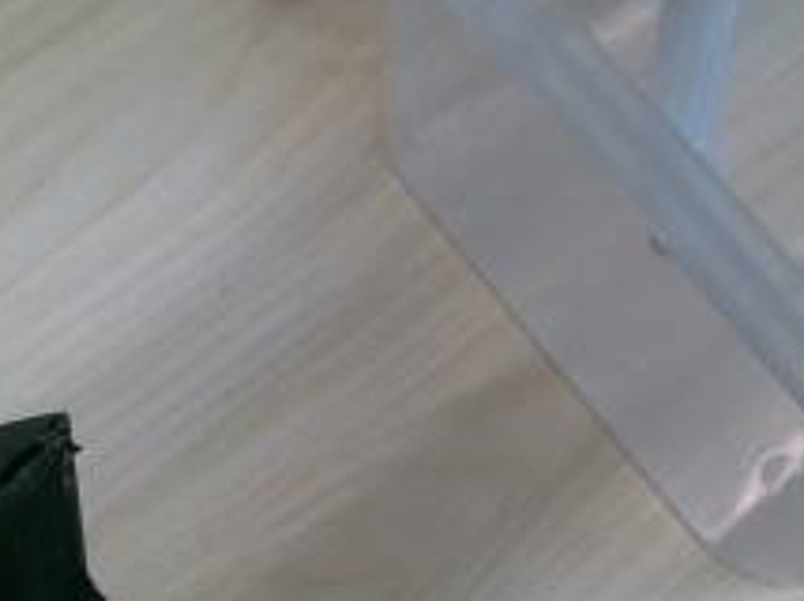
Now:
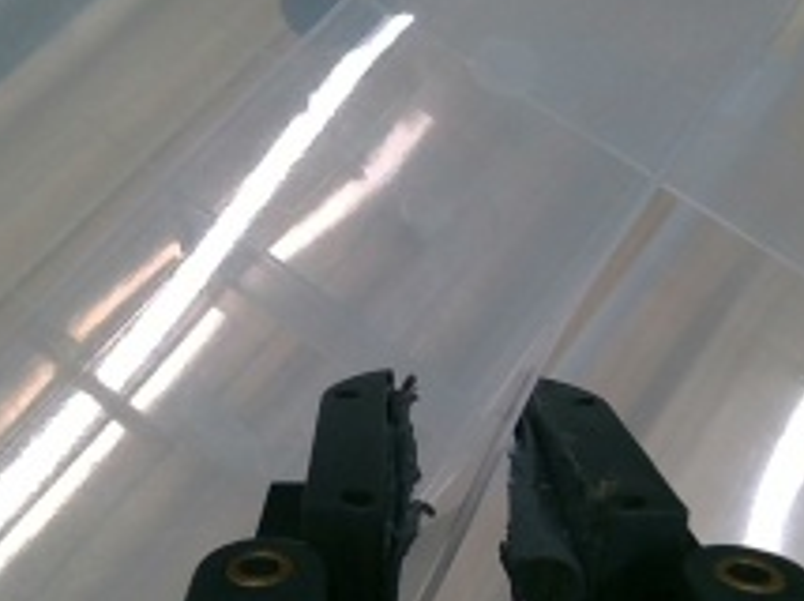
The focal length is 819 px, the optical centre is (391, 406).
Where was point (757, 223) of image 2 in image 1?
out of view
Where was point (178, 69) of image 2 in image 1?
out of view
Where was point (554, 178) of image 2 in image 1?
out of view
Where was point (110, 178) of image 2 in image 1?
out of view
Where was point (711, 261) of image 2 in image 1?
out of view
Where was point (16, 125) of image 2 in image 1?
out of view
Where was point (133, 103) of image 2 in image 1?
out of view
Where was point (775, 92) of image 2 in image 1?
out of view
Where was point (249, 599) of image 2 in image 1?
on the gripper
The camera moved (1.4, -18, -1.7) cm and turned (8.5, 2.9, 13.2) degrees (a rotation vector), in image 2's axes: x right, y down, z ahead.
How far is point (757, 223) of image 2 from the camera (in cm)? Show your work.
In image 1: out of view, so can't triangulate
Depth ≈ 32.9 cm
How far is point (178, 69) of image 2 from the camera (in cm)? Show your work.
In image 1: out of view, so can't triangulate
Depth ≈ 33.8 cm
